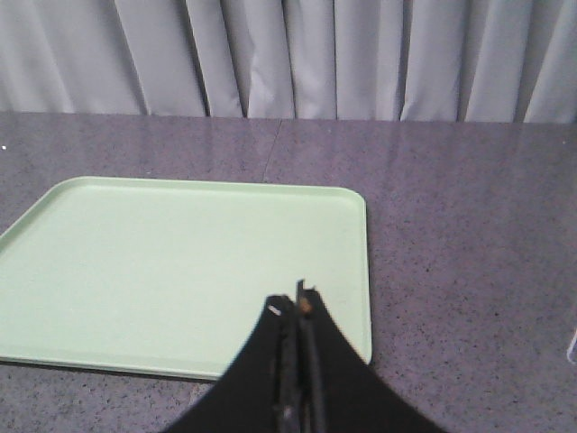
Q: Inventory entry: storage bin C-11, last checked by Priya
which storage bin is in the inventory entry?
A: The entry lists storage bin C-11.
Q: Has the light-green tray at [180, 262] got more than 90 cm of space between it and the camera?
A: no
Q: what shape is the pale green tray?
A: It's rectangular with rounded corners.
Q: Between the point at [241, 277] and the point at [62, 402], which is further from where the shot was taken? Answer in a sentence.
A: For the point at [62, 402] versus the point at [241, 277], the deeper object is the point at [241, 277].
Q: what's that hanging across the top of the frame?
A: It's a grey curtain with vertical folds.
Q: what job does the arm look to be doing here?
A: Hard to say for sure, but the gripper is positioned by an empty tray, maybe before a pick or place.
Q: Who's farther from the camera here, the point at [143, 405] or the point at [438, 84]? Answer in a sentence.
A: Between the point at [143, 405] and the point at [438, 84], the greater distance from the camera belongs to the point at [438, 84].
